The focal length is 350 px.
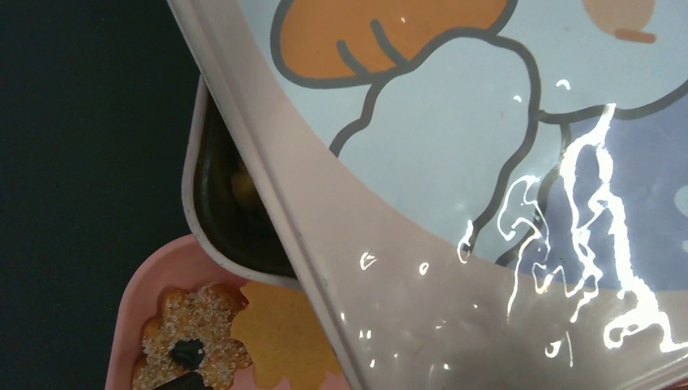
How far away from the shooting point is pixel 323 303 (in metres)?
0.06

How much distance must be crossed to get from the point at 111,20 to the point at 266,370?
0.433 feet

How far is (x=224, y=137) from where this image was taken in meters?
0.08

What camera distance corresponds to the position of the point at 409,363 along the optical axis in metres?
0.06

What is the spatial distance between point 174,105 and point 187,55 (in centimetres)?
1.8

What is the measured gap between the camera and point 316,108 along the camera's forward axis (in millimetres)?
62

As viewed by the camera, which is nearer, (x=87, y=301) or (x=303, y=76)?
(x=303, y=76)

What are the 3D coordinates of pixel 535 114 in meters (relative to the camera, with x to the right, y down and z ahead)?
(0.035, -0.015, 0.064)

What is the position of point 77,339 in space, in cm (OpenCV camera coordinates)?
(-10.0, 5.3, 13.0)

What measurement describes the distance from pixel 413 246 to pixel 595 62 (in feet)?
0.16

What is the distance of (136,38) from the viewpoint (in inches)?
4.85

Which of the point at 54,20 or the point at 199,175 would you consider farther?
the point at 54,20

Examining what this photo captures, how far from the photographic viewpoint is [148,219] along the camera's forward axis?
128 millimetres

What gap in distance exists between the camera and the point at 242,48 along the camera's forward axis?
0.06 meters

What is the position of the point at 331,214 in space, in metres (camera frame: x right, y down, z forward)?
(-0.003, 0.003, 0.062)

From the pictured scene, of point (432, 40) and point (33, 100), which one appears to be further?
point (33, 100)

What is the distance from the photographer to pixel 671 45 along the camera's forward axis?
6.6cm

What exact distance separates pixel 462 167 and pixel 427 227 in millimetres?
12

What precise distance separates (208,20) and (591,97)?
71mm

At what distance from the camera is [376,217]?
6.3 centimetres
